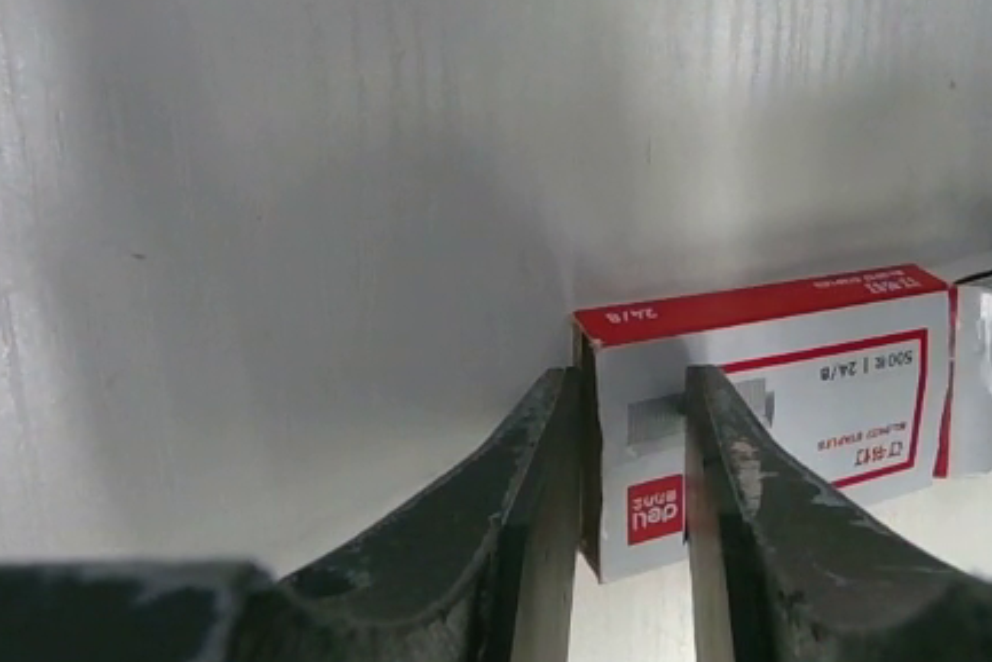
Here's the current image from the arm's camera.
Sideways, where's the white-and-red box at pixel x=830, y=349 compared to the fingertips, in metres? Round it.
About 0.03 m to the right, I think.
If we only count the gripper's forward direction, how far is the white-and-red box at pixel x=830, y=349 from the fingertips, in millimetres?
Still 11 mm.
